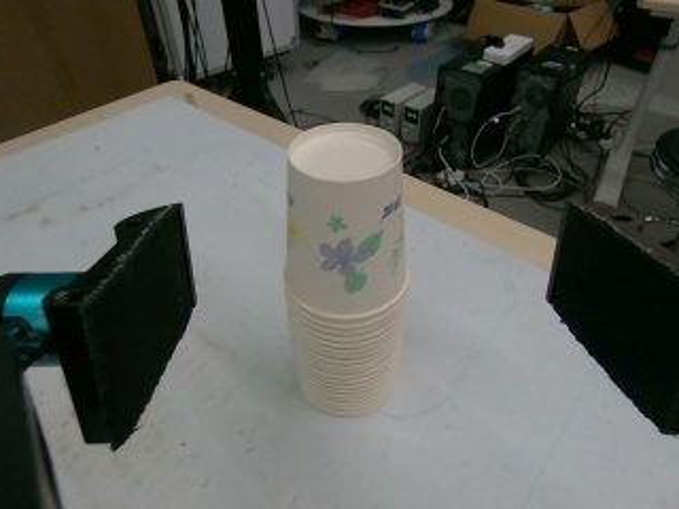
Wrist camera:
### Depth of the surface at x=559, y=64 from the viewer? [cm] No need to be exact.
The surface at x=559, y=64 appears at a camera distance of 157 centimetres.

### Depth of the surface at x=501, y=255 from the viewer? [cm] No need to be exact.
The surface at x=501, y=255 appears at a camera distance of 42 centimetres.

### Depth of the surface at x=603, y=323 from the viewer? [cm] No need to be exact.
The surface at x=603, y=323 appears at a camera distance of 9 centimetres.

